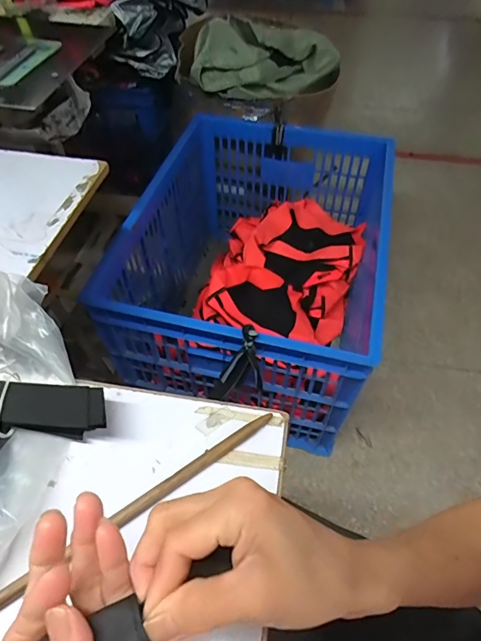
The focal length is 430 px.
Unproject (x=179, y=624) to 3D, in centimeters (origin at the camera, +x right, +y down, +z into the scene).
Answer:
(-2.8, 14.1, 20.0)

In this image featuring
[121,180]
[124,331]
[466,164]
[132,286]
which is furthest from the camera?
[466,164]

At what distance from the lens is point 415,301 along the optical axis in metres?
1.438

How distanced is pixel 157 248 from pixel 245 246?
0.283m

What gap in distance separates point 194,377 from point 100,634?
865 mm

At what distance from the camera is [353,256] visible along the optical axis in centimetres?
129.0

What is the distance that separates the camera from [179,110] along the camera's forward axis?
4.702 feet

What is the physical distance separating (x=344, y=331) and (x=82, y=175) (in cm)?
89.6

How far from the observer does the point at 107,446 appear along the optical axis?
0.425 m

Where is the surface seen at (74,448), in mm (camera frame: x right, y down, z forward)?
(-163, 126, 423)

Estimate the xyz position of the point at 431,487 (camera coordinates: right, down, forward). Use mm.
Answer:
(494, 433, 1115)

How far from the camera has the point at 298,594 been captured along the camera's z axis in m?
0.202

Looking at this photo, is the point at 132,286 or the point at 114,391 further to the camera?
the point at 132,286

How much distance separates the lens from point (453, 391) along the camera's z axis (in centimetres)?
130.7

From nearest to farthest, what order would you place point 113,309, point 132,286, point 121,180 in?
point 113,309
point 132,286
point 121,180

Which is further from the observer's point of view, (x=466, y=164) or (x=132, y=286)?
(x=466, y=164)

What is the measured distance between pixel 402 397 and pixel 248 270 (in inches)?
23.55

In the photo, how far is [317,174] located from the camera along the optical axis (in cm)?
138.3

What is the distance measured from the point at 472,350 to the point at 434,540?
1.250 m

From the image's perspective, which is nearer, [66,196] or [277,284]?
[66,196]

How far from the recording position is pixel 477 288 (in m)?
1.517

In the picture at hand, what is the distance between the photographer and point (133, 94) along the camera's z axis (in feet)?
4.685

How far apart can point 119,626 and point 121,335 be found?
0.815 meters
